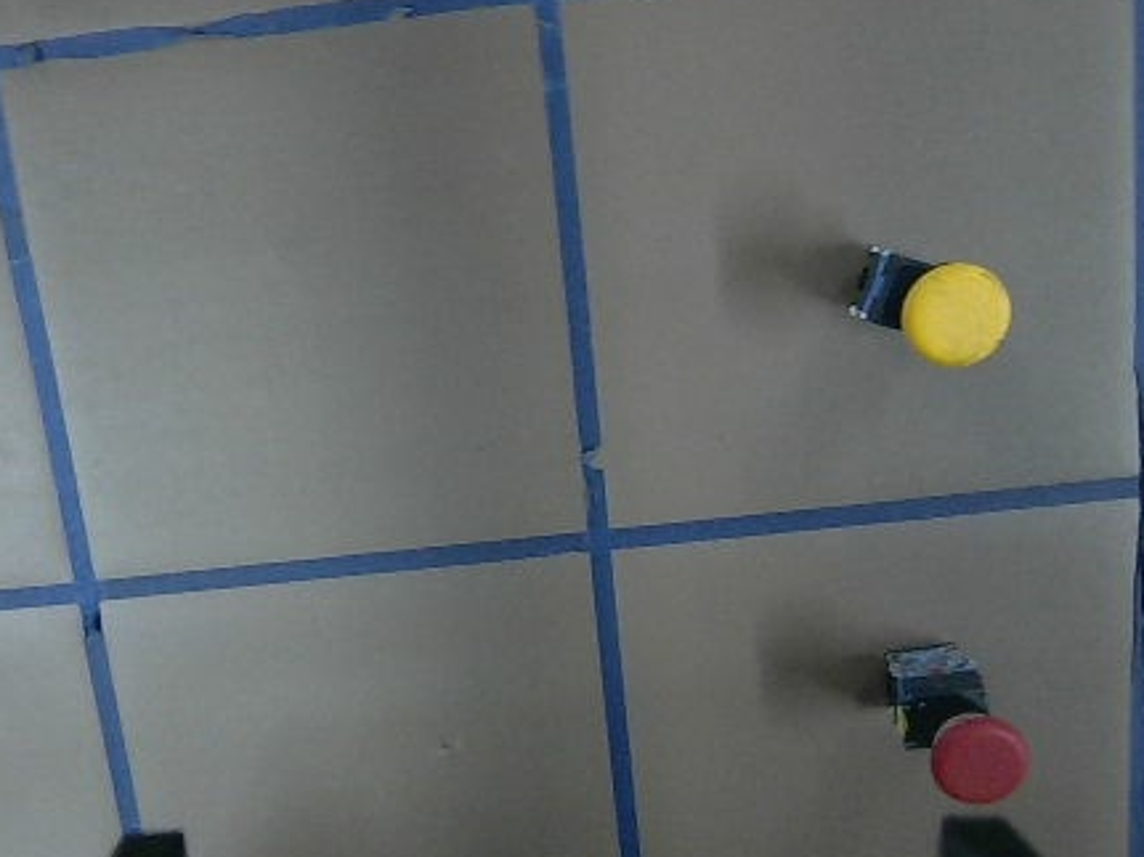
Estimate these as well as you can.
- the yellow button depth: 45.1cm
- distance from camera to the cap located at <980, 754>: 49.5cm
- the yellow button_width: 3.8cm
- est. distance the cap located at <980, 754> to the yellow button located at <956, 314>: 18.1cm
